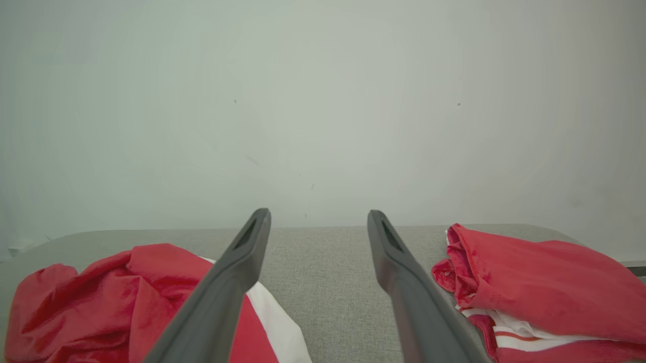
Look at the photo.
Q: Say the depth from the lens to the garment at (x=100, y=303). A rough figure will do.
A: 21 cm
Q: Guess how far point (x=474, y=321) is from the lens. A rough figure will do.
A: 23 cm
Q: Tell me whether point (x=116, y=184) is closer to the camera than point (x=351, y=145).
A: no
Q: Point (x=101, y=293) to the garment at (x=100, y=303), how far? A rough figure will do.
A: 1 cm
